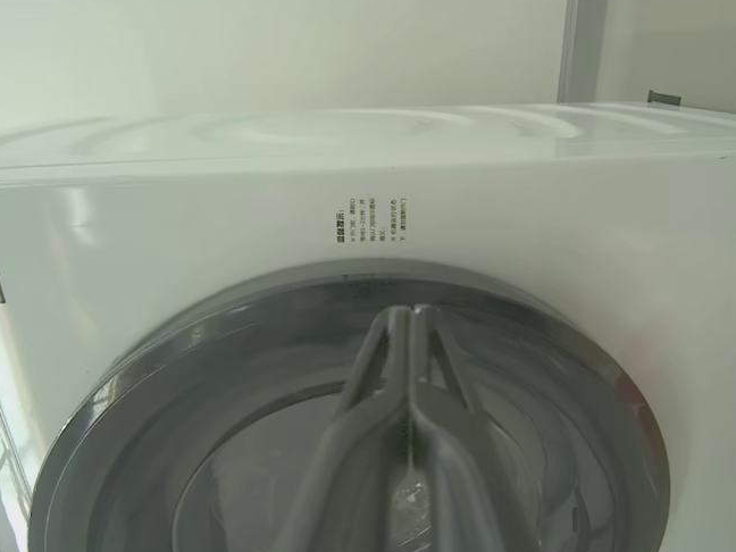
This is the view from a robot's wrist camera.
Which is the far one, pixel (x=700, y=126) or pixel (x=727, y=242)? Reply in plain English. Looks like pixel (x=700, y=126).
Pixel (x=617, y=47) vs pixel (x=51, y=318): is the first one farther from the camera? yes
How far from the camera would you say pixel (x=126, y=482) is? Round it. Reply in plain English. 16 inches.
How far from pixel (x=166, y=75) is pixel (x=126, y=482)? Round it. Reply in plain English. 28 inches
